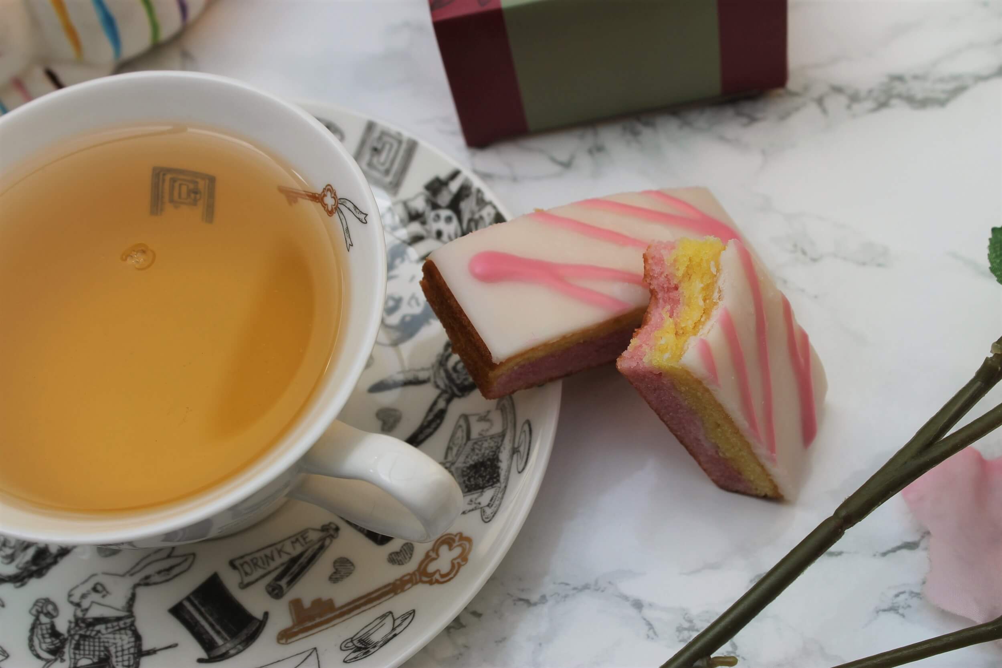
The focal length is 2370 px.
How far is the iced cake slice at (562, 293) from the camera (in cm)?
52.4
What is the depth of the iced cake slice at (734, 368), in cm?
51.5
